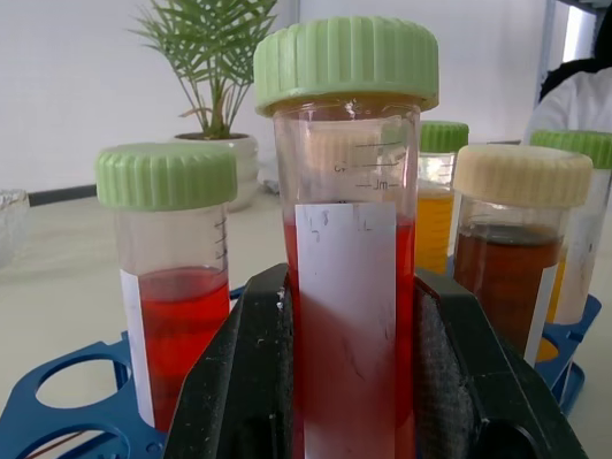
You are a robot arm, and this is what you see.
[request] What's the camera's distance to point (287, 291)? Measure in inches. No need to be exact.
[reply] approximately 3 inches
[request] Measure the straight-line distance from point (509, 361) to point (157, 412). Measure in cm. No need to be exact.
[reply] approximately 10 centimetres
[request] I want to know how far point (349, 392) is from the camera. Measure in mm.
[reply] approximately 79 millimetres
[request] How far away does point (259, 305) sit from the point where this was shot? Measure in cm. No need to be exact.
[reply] approximately 7 centimetres
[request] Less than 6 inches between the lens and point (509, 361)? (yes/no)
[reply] yes
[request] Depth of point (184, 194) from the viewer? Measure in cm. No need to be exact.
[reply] approximately 11 centimetres
